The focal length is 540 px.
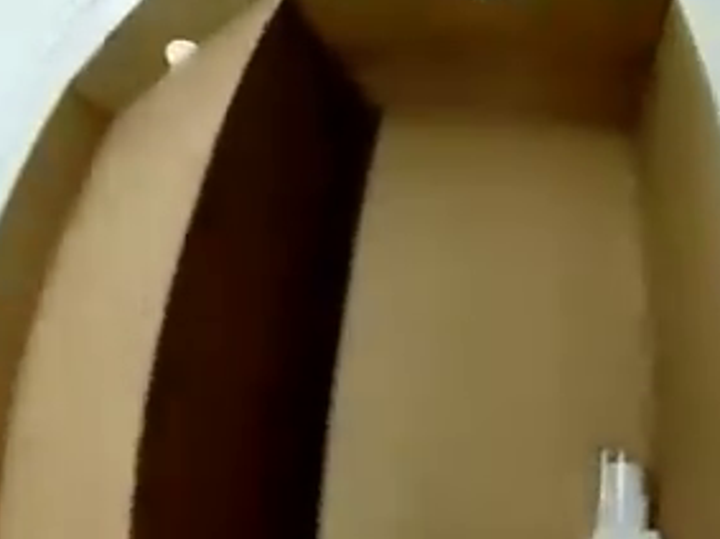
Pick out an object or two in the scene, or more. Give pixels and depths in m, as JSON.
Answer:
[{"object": "open brown cardboard shoe box", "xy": [482, 331], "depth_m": 0.208}]

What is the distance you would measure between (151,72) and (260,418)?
0.189 metres

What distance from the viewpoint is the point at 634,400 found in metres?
0.183

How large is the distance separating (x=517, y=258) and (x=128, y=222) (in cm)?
15.5

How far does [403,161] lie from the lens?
25.2 cm

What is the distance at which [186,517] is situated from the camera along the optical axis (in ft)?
0.437

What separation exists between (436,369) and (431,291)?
34 mm

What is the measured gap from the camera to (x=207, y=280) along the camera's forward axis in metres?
0.156

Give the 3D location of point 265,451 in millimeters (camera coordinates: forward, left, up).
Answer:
(179, 34, -62)

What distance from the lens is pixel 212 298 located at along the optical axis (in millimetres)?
158

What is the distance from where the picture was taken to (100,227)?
0.213 metres

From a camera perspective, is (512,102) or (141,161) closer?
(141,161)

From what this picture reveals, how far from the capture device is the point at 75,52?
1.250ft

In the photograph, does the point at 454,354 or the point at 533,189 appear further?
the point at 533,189

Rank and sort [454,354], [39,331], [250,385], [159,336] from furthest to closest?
[39,331] → [454,354] → [250,385] → [159,336]

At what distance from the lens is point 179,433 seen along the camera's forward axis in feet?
0.450

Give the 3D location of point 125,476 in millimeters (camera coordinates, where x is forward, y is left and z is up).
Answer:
(121, 62, -50)

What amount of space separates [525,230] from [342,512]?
139 millimetres
